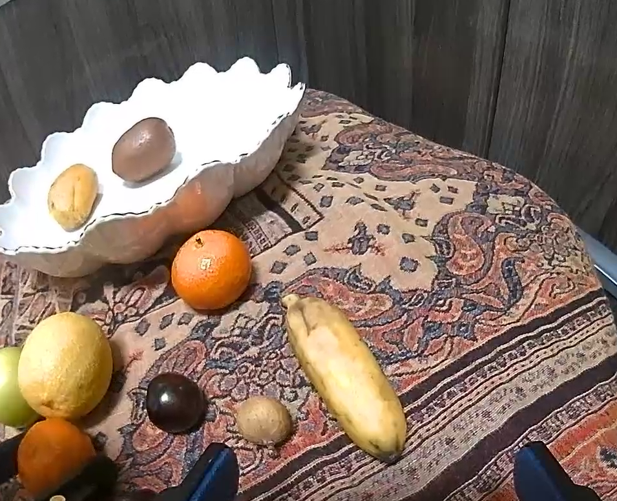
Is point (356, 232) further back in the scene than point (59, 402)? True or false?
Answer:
true
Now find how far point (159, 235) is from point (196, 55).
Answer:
approx 42.8 centimeters
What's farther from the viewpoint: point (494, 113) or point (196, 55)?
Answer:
It would be point (196, 55).
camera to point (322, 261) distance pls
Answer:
Roughly 24.0 centimeters from the viewpoint.
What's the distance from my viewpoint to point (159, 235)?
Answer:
Looks like 23.3 centimeters.
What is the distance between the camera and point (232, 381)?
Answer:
It's about 18.9 centimeters away.
